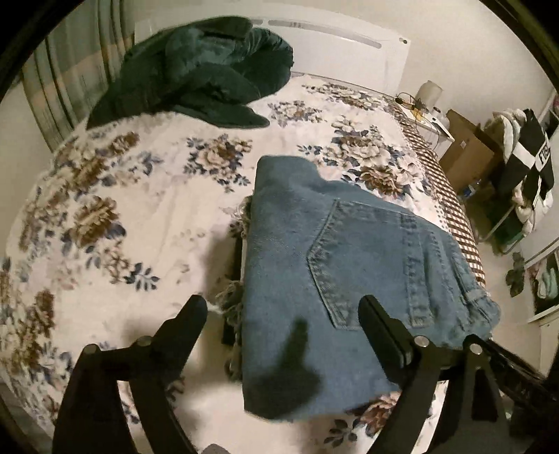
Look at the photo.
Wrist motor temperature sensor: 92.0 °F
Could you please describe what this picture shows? A pair of folded blue denim pants lies on a bed with a floral cover, with a dark green piece of fabric near the head of the bed and black gripper parts in the foreground.
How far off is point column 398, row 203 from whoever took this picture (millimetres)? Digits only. 505
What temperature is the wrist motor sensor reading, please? The wrist motor temperature sensor reads 92.0 °F.
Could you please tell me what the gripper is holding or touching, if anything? The black gripper on the right appears to be touching the edge of the denim, while the one on the left is holding nothing.
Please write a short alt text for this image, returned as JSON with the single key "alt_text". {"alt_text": "Folded blue denim pants on a bed with a floral cover, seen with black robot grippers in the foreground"}
